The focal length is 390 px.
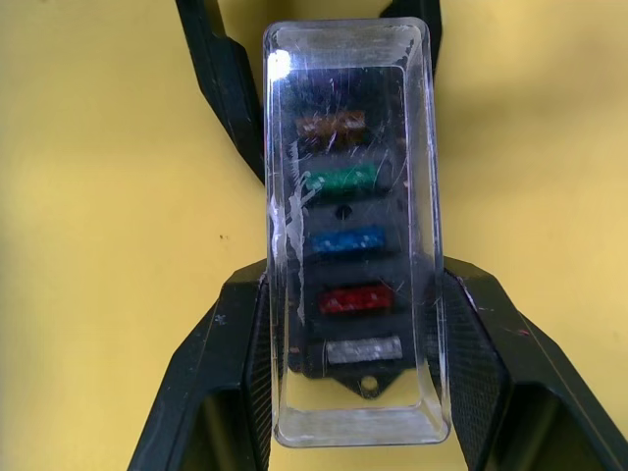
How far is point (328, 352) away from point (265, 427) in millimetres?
24

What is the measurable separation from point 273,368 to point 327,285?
0.022 meters

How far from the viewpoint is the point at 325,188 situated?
0.300 ft

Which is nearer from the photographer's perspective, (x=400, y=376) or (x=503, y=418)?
(x=503, y=418)

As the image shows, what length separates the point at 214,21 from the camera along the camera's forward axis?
11.8 cm

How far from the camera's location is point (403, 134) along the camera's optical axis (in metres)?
0.093

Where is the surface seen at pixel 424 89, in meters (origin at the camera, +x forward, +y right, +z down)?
(0.093, 0.027, -0.035)

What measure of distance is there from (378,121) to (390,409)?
70mm

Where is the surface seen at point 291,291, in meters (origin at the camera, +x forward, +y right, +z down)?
(0.090, -0.005, 0.014)

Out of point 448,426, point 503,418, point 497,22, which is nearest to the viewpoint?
point 503,418

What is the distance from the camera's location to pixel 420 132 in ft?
0.304

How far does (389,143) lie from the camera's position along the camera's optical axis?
0.093 meters

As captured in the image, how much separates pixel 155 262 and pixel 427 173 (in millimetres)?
100

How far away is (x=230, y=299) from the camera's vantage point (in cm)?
7.5

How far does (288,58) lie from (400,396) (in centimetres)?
8.7

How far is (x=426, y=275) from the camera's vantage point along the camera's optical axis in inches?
3.49

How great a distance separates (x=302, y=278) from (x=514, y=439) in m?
0.051

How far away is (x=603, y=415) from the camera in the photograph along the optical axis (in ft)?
0.182

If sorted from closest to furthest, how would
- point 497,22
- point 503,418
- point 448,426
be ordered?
point 503,418
point 448,426
point 497,22

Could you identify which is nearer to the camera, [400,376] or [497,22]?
[400,376]

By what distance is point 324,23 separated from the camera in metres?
0.092

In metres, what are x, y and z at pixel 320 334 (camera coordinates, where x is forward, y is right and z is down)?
(0.089, 0.001, 0.023)

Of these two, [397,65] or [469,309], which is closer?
[469,309]
